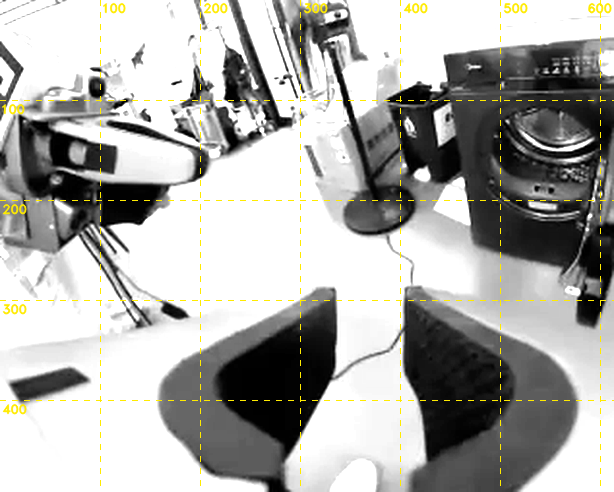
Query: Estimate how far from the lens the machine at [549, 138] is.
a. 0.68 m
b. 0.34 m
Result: a. 0.68 m
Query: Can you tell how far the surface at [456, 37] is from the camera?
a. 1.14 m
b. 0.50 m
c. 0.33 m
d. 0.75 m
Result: a. 1.14 m
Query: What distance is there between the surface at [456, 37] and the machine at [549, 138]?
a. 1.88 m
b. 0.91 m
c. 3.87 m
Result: b. 0.91 m
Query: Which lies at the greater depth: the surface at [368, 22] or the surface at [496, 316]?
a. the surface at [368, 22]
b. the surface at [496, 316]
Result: a. the surface at [368, 22]
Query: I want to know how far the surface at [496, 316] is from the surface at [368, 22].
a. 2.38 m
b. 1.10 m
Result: a. 2.38 m
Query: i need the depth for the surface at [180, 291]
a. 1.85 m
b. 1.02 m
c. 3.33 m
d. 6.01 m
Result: a. 1.85 m
